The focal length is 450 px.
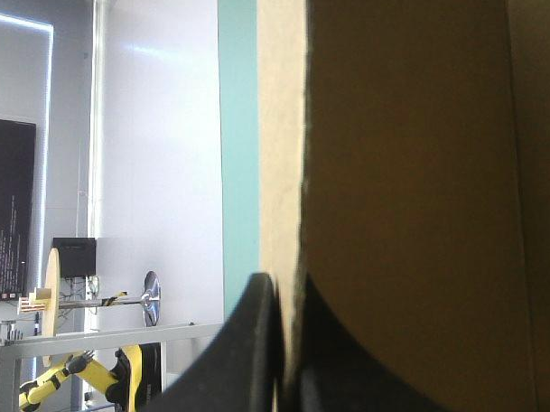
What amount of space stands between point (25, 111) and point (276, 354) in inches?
201.27

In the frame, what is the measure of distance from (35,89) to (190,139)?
2.44 metres

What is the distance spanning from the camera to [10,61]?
14.522ft

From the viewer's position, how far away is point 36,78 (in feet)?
14.87

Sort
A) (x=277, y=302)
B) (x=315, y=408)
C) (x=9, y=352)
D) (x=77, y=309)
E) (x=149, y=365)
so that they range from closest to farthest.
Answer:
1. (x=315, y=408)
2. (x=277, y=302)
3. (x=9, y=352)
4. (x=149, y=365)
5. (x=77, y=309)

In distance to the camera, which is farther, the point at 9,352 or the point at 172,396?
the point at 9,352

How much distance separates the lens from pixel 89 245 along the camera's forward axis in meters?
4.55

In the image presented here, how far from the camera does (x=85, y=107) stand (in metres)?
4.73

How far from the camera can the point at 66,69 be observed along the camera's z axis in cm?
467.1

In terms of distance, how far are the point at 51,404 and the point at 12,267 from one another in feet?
4.43

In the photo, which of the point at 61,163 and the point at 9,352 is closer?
the point at 9,352

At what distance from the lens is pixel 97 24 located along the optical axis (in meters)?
4.88

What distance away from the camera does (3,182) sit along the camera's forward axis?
4309 mm

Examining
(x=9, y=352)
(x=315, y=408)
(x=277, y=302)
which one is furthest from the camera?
(x=9, y=352)

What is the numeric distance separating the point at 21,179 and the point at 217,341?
496.1 centimetres

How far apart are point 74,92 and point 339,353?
5.22 meters

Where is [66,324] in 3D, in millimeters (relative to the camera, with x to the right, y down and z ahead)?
(-1897, 1079, 4154)

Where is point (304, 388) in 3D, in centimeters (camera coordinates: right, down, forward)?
(0.5, 2.8, 7.0)

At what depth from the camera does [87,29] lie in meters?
4.81

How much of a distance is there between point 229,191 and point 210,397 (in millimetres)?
614

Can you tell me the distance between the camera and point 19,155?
4.39m

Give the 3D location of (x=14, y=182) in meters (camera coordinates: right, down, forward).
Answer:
(-2.511, -0.226, 4.356)

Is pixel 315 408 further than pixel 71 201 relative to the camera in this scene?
No
